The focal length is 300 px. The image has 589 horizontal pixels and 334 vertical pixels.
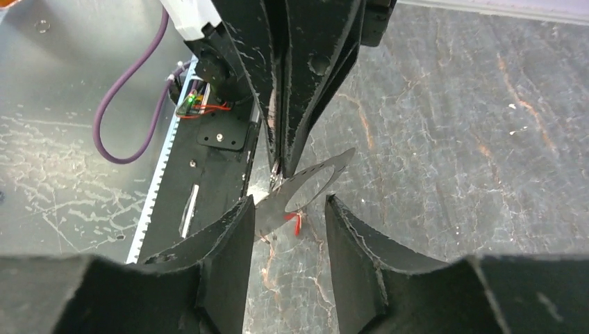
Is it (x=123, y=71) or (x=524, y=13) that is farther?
(x=524, y=13)

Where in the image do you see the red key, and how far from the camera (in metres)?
(297, 229), 0.398 metres

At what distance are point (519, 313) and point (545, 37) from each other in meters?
0.669

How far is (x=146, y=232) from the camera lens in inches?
15.43

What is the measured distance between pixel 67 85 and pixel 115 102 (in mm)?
86

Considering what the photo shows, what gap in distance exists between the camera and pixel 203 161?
1.391 ft

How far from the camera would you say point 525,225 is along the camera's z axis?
40.3 centimetres

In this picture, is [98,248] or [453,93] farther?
[453,93]

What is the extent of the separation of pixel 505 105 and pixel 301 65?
19.01 inches

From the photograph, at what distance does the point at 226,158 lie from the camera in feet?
1.406

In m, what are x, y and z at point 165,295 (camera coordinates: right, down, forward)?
(-0.020, 0.020, 0.046)

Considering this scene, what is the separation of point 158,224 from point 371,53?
1.361 feet

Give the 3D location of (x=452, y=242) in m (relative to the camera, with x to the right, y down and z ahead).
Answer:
(0.211, 0.098, 0.395)

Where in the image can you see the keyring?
[330,165]

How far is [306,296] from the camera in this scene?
1.221 ft

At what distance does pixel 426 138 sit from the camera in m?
0.443

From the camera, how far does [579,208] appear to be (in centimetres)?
41.1

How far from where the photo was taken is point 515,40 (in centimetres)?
50.4

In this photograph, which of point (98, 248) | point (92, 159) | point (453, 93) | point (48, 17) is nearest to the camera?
point (98, 248)
